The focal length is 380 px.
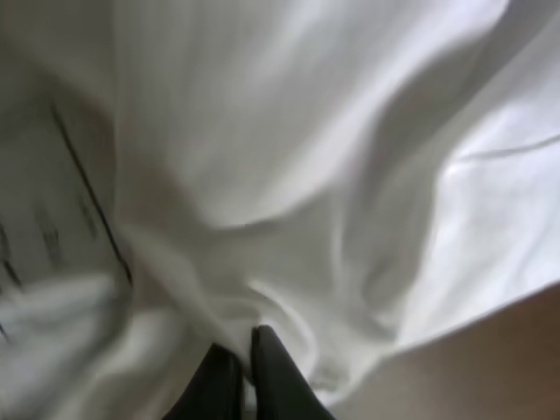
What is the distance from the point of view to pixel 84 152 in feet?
0.300

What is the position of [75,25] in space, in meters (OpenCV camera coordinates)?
(-0.046, -0.041, 0.080)

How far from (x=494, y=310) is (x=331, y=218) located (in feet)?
0.277

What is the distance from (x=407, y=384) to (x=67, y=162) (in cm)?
14.7

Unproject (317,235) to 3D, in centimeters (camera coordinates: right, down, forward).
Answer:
(1.1, 0.8, 11.8)

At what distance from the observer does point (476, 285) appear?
5.63 inches

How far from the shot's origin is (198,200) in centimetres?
10.2

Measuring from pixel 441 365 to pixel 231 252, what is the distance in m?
0.105

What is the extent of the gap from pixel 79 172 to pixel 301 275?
71 millimetres

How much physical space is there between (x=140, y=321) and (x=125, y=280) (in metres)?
0.015

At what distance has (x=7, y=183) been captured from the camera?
8.8cm

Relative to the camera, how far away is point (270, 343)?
0.261 feet

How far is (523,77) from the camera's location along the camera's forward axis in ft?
0.396

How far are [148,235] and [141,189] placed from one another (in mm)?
13

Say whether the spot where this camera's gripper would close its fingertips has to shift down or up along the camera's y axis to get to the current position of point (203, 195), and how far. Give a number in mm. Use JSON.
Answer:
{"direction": "up", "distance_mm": 38}

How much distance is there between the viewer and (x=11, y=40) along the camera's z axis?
0.260ft

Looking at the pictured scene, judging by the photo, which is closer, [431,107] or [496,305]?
[431,107]

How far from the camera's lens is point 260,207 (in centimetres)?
10.8

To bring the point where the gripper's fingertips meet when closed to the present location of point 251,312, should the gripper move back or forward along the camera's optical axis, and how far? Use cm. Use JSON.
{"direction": "forward", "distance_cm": 2.0}

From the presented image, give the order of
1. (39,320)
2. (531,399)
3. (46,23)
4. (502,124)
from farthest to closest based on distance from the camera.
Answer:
(531,399) > (502,124) > (39,320) > (46,23)

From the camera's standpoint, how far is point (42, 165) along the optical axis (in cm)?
9.0

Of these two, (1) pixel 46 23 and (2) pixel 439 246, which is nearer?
(1) pixel 46 23

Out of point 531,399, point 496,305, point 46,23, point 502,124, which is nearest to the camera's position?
point 46,23

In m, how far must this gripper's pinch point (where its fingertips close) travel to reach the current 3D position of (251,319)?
0.021

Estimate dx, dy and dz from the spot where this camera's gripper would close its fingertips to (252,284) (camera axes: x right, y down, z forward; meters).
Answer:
(0.001, -0.012, 0.019)

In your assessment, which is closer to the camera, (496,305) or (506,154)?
(506,154)

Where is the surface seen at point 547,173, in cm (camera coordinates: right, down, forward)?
(9.1, -1.3, 13.7)
